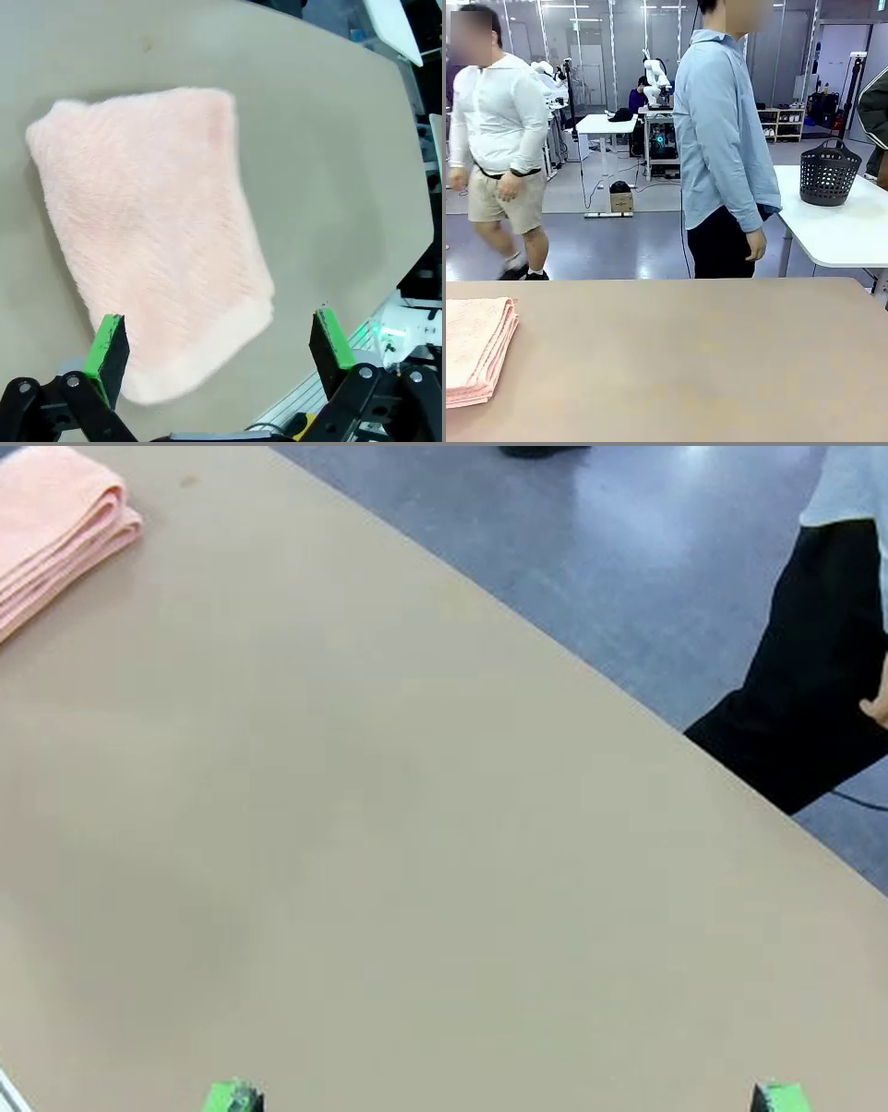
For the spot at pixel (x=283, y=899) and the towel @ (x=9, y=546), whose distance to the camera is larger?
Answer: The towel @ (x=9, y=546)
So how far away from us is the spot at pixel (x=618, y=637) in this picture in cm?
Answer: 196.5cm
how much behind the spot at pixel (x=564, y=982) is the spot at pixel (x=526, y=546)
(in cm)
Answer: 150.7cm
What's the depth to the spot at pixel (x=735, y=664) in cm?
Answer: 194.0cm
In this picture, how far from the camera is the spot at pixel (x=470, y=845) in cm?
Answer: 66.5cm
How far into the scene is the spot at pixel (x=91, y=908), counting from the camera in cm?
Answer: 62.5cm
